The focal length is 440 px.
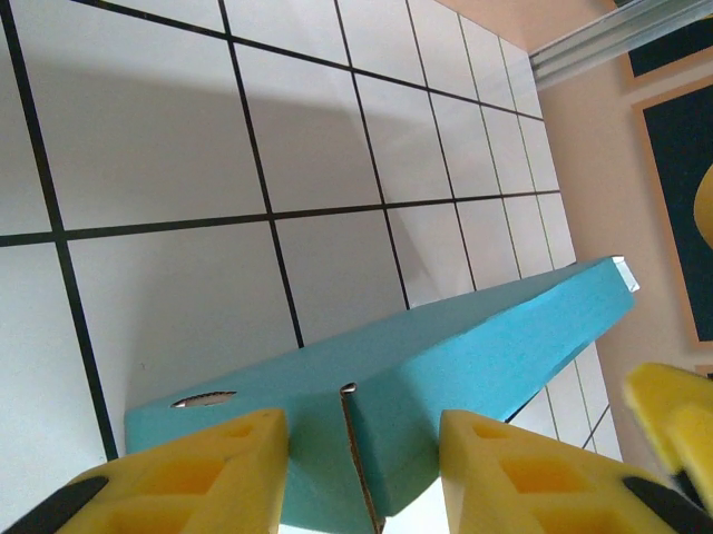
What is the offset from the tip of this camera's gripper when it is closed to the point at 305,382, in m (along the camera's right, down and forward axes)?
(-0.013, -0.008, 0.009)

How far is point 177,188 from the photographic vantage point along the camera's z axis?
0.663 ft

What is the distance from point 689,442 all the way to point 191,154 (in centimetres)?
25.3

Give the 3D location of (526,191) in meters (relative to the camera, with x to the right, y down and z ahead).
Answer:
(0.200, -0.090, 0.511)

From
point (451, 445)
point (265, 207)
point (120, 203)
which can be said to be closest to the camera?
point (451, 445)

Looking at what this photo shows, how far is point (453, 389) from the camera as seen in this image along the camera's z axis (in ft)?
0.343

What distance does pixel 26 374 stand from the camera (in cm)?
15.1

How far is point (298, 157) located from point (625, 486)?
0.232 metres

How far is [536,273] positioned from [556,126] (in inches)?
10.35

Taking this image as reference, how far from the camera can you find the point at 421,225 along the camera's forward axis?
341 millimetres

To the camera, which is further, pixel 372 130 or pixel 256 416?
pixel 372 130

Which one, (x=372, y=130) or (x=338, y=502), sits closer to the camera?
(x=338, y=502)

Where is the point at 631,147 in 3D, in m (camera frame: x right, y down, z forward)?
(0.365, -0.161, 0.575)

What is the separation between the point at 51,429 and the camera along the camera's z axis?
6.04 inches

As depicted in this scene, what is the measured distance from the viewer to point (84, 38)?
183mm

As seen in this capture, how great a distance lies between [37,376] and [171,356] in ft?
0.157

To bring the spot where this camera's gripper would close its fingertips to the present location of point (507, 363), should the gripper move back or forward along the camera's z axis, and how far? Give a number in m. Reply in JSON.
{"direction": "forward", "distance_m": 0.031}

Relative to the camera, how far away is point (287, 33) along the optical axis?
0.887ft

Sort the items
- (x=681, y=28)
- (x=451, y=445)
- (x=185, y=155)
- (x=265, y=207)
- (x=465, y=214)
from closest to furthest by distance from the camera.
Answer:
1. (x=451, y=445)
2. (x=185, y=155)
3. (x=265, y=207)
4. (x=465, y=214)
5. (x=681, y=28)

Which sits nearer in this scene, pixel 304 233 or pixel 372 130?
pixel 304 233

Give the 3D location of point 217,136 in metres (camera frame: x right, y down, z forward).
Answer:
(-0.069, -0.067, 0.222)

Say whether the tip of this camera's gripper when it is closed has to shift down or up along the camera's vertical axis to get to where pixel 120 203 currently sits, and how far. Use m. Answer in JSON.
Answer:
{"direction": "up", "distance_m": 0.062}

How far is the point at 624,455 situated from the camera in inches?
24.18

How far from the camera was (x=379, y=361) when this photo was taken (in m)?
0.105

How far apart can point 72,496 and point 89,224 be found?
0.141m

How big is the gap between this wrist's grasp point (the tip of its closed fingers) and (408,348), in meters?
0.026

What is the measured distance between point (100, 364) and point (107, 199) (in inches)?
2.61
